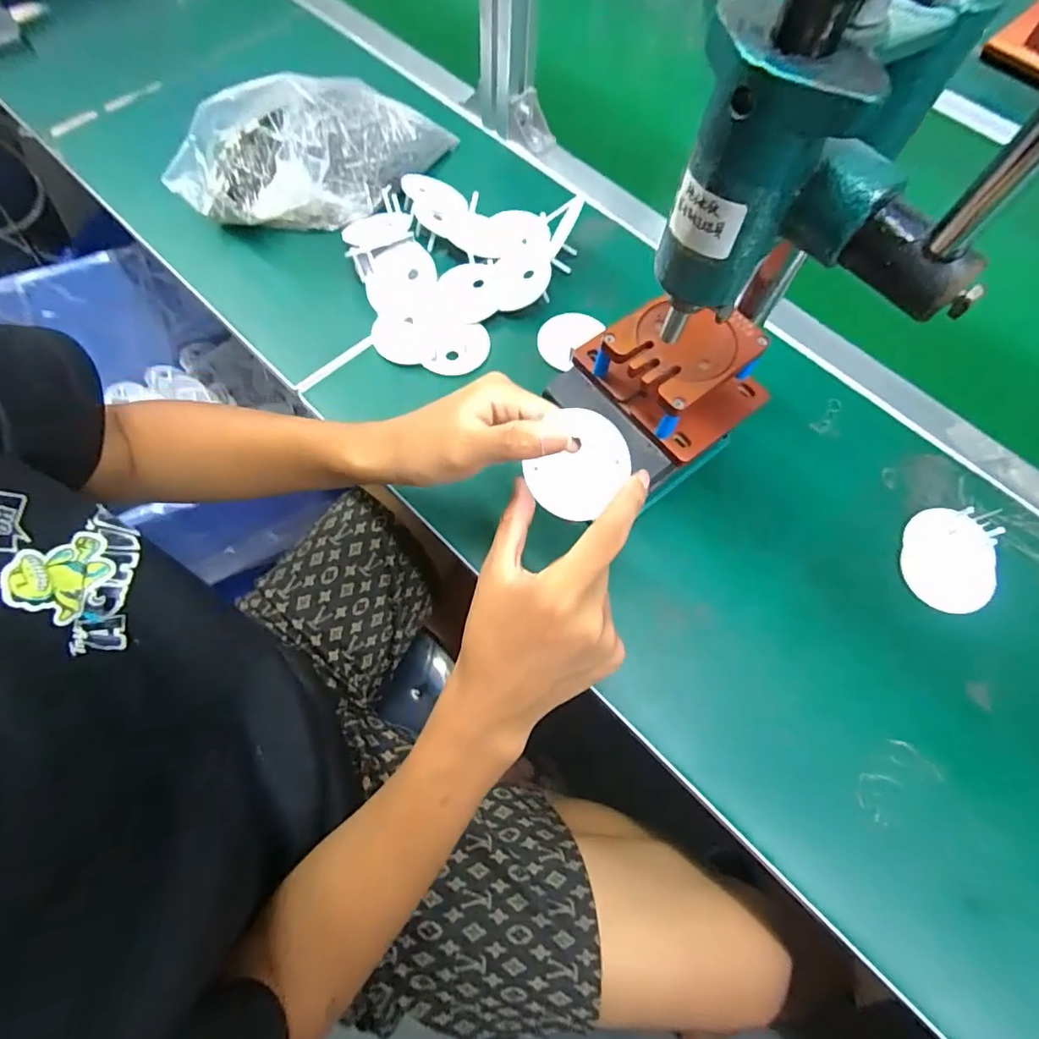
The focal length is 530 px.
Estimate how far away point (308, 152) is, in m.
0.44
